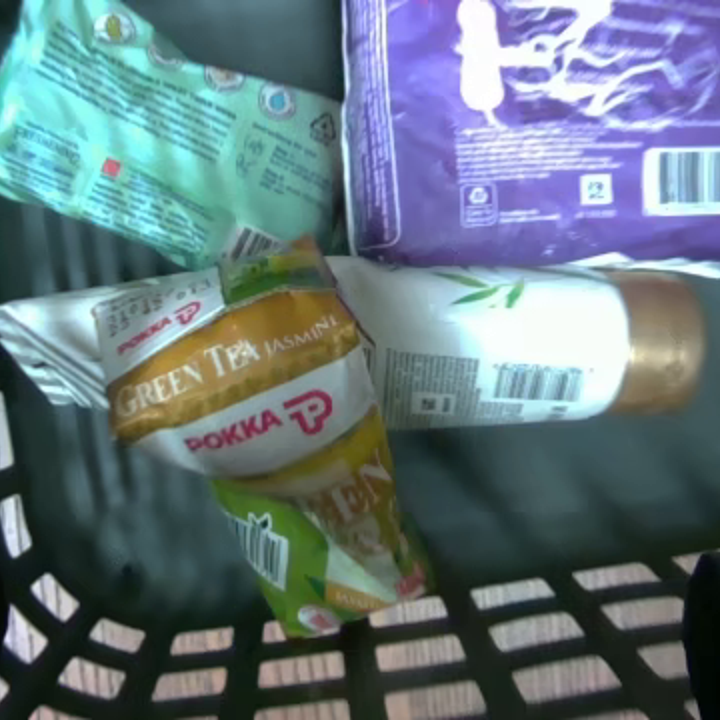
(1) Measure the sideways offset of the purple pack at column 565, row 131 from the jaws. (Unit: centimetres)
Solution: right: 6.5
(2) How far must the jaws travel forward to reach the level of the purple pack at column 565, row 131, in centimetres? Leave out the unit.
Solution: 12.0
